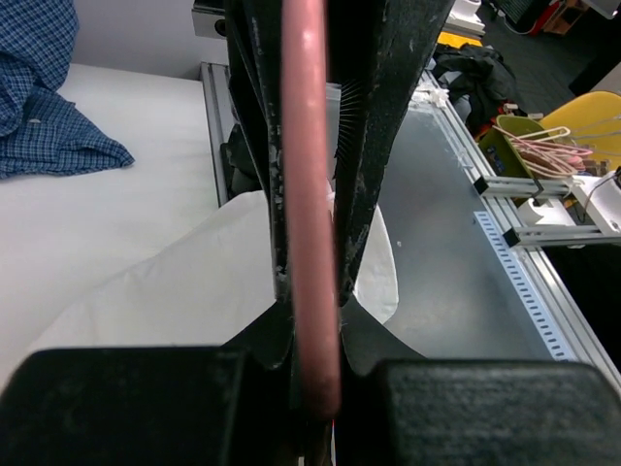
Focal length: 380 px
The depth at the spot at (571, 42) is 3.858 metres.
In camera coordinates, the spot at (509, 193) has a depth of 0.773 metres.
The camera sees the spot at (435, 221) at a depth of 0.661 metres.
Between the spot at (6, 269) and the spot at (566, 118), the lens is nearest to the spot at (6, 269).
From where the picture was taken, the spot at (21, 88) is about 0.437 metres away.
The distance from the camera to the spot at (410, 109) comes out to 0.851 metres.
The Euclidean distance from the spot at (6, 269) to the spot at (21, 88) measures 0.212 metres.
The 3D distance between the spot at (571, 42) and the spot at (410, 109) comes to 4.211 metres.
